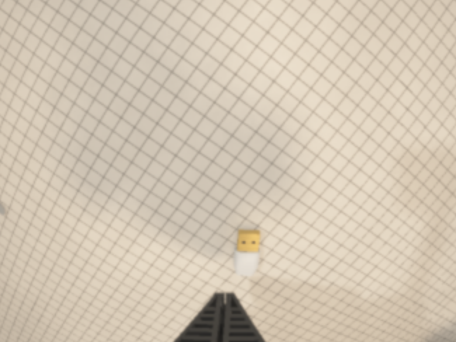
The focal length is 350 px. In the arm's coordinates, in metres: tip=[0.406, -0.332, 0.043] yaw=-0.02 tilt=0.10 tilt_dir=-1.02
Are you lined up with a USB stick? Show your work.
USB stick: at (247, 252)
Going straight down, the gripper lands at: (224, 264)
Error right in the picture ≈ 0.014 m
Error up in the picture ≈ 0.013 m
Picture right, in the arm's axes = (cos(yaw), sin(yaw)) = (cos(-0.02), sin(-0.02)) = (1.000, -0.020)
Picture up, in the arm's axes = (-sin(yaw), cos(yaw)) = (0.020, 1.000)
Move = error right · picture right + error up · picture up = 0.014 · (1.000, -0.020) + 0.013 · (0.020, 1.000) = (0.014, 0.013) m
New position = tip + move = (0.406, -0.332) + (0.014, 0.013) = (0.420, -0.319) m
Length of the move = √(0.014² + 0.013²) = 0.019 m
Lined up (within 0.02 m)? 0.019 < 0.02, so yes
